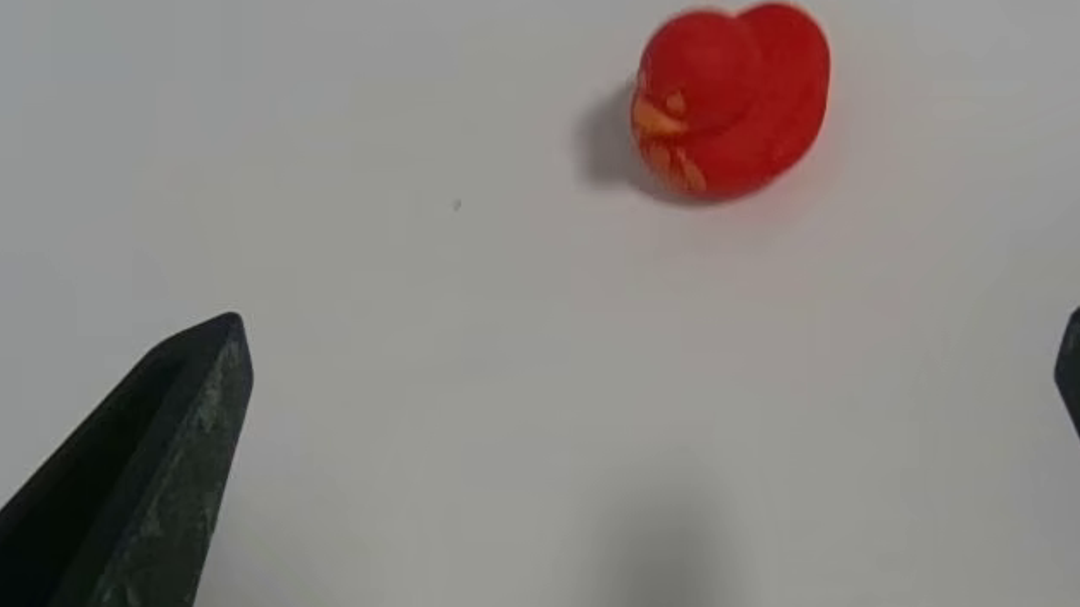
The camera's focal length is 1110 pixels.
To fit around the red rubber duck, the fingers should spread 0.045 m.
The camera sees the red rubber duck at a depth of 0.235 m.
